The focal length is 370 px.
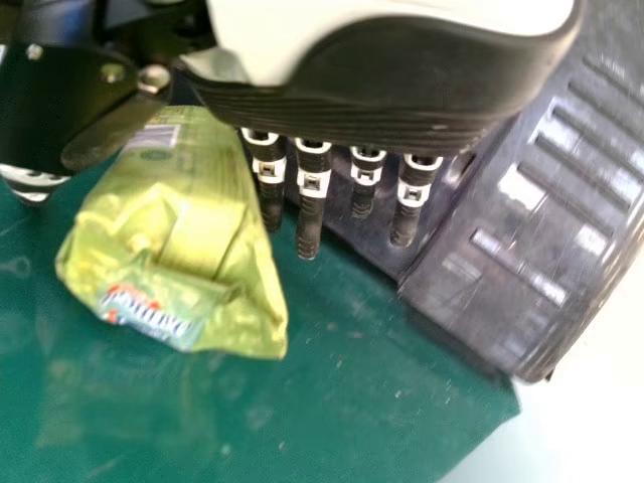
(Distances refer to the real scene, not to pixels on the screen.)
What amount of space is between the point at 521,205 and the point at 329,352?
119mm

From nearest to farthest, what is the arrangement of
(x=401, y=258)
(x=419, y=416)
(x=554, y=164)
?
1. (x=419, y=416)
2. (x=554, y=164)
3. (x=401, y=258)

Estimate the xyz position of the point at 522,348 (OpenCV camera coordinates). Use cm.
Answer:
(9.9, 6.9, 17.2)

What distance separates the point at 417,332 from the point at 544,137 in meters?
0.124

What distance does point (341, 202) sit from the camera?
0.229 m

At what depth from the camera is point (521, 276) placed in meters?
0.173

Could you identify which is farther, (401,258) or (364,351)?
(401,258)

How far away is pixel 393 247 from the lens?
0.729 feet

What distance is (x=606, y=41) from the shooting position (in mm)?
146

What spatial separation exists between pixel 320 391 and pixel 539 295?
126 millimetres

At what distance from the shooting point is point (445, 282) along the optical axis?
186 mm

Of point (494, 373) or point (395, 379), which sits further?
point (494, 373)

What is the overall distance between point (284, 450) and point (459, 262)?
0.132m

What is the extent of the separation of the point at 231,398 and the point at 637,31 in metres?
0.247

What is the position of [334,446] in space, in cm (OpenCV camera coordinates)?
(0.0, 6.5, 9.3)

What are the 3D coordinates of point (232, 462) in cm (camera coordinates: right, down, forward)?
(-2.4, 5.8, 7.3)

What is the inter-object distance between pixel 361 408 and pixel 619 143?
17.6 centimetres

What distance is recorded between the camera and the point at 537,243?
0.170m

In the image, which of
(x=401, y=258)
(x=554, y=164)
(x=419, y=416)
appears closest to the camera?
(x=419, y=416)

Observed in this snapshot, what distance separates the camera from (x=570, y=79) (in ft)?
0.514

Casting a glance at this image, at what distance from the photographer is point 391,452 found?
0.328 feet

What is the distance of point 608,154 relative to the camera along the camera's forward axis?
15.4cm
